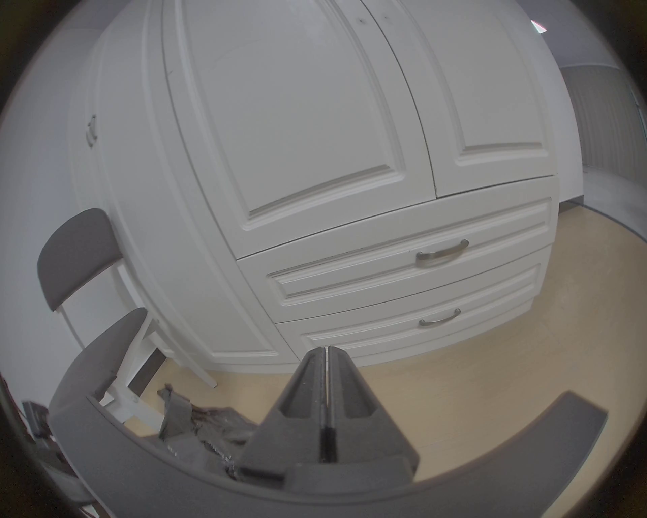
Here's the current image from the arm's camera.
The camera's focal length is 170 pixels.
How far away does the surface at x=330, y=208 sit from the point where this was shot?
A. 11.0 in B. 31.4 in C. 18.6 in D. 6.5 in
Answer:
A. 11.0 in
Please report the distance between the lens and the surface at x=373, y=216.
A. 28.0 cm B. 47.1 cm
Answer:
A. 28.0 cm
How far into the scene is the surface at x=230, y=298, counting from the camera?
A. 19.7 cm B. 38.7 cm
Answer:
B. 38.7 cm
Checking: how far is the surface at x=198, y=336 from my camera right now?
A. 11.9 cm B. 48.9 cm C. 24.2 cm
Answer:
B. 48.9 cm
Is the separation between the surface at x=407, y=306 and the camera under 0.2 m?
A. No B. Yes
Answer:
A. No
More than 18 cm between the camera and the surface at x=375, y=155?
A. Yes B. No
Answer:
A. Yes
